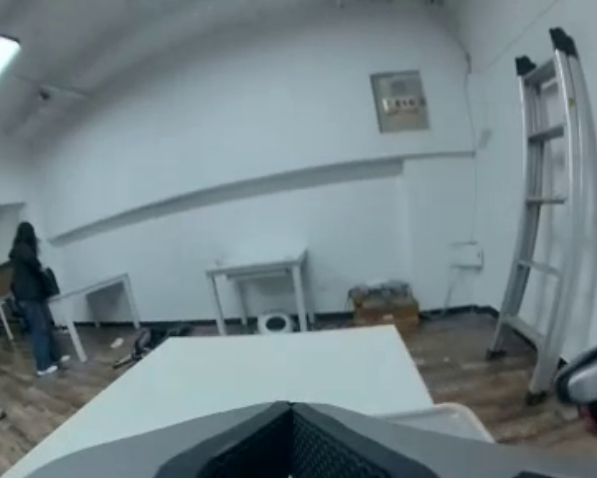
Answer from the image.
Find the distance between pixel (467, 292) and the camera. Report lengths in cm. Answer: I'd estimate 208.5 centimetres.
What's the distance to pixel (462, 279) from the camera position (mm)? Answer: Somewhere near 2088 millimetres.
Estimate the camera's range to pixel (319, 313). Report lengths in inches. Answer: Depth: 94.8 inches.
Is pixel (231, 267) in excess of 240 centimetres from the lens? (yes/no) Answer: no
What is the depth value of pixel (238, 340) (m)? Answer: That's 0.567 metres.
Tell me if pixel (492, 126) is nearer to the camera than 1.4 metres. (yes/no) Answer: no
